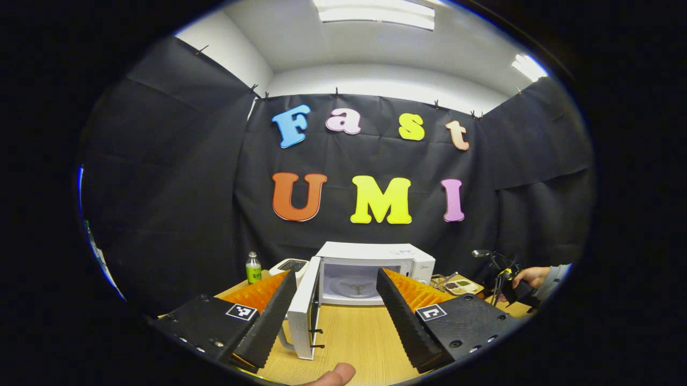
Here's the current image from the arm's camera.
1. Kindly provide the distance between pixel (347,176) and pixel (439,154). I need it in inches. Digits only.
24.1
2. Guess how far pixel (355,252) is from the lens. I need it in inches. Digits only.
22.6
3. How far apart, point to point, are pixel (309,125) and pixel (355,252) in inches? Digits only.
34.1
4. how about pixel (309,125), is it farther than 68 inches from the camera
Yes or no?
no
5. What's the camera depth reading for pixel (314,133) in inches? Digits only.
38.1
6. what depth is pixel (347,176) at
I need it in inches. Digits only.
36.5
